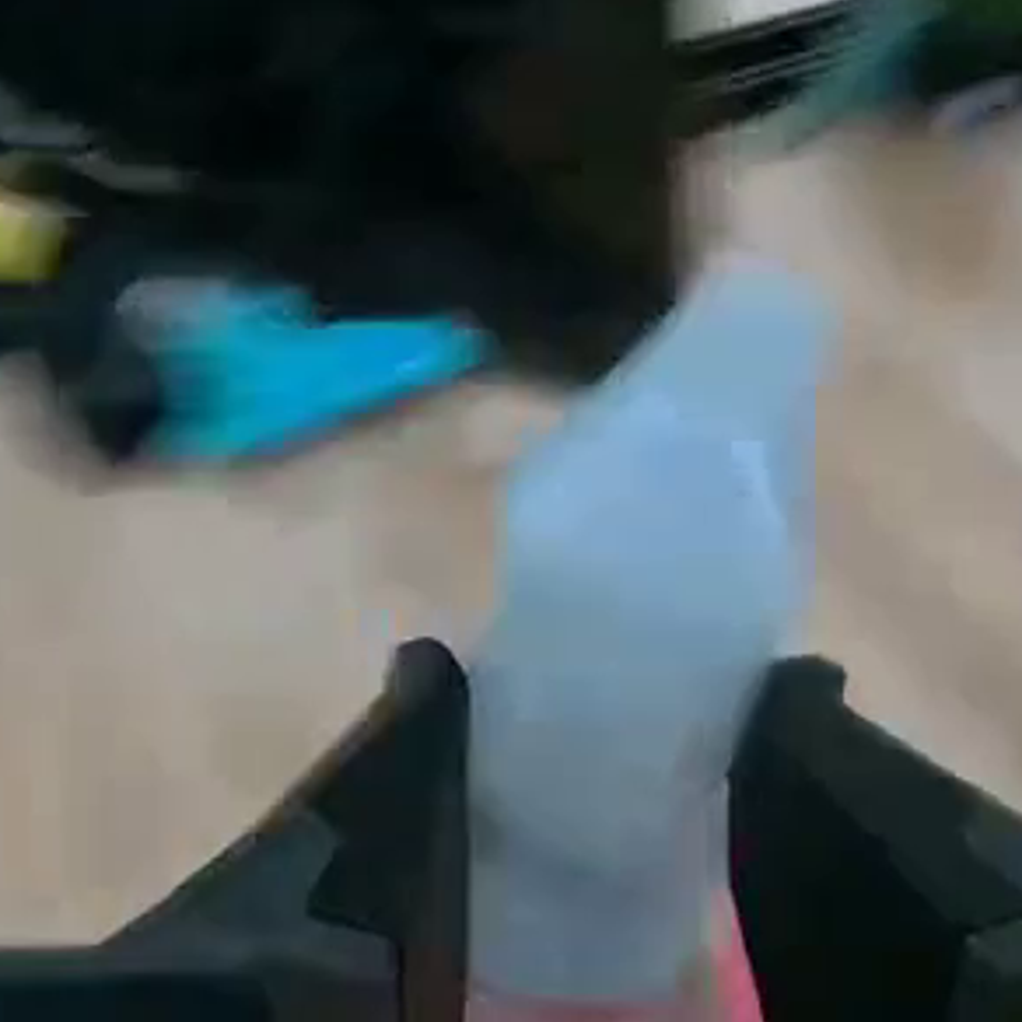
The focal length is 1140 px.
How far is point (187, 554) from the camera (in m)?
0.395
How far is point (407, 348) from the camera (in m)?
0.448
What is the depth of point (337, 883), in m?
0.062
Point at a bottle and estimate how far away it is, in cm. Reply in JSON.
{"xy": [659, 495], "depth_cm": 8.9}
